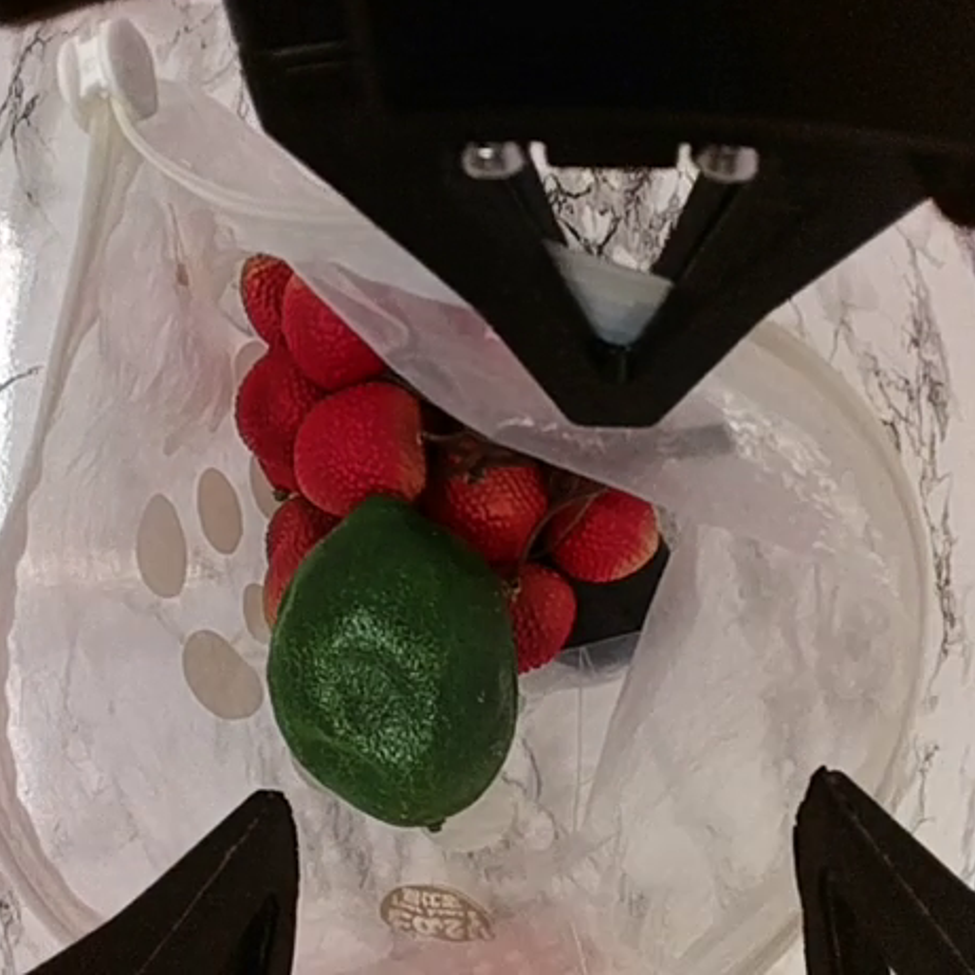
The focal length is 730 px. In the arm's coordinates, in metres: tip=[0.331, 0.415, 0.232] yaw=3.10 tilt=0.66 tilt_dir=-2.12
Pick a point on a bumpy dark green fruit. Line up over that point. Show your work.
Bumpy dark green fruit: at (394, 658)
Going straight down, the gripper lands at: (433, 722)
Error right in the image ≈ -0.009 m
Error up in the image ≈ 0.015 m
Image right, in the arm's axes = (cos(yaw), sin(yaw)) = (cos(3.10), sin(3.10)) = (-0.999, 0.042)
Image up, in the arm's axes = (-sin(yaw), cos(yaw)) = (-0.042, -0.999)
Move = error right × image right + error up × image up = -0.009 × (-0.999, 0.042) + 0.015 × (-0.042, -0.999) = (0.008, -0.015) m
Goal = tip + move = (0.331, 0.415) + (0.008, -0.015) = (0.339, 0.400) m
Distance to move = √(0.008² + (-0.015)²) = 0.017 m
Lined up already (within 0.02 m)? 0.017 < 0.02, so yes
